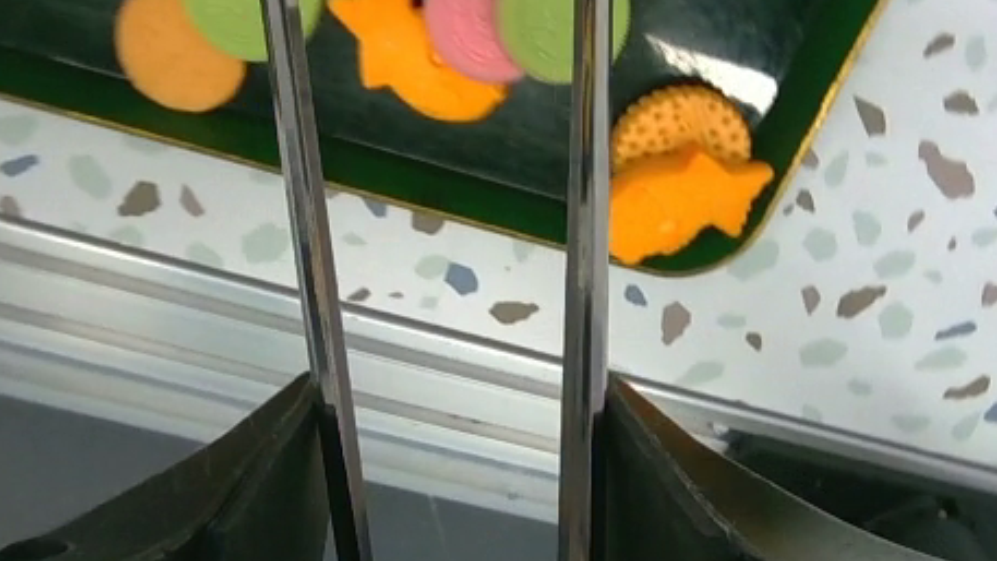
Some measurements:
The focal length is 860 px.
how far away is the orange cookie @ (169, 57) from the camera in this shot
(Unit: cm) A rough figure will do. Depth: 28cm.
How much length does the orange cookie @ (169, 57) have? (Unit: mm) 43mm end to end.
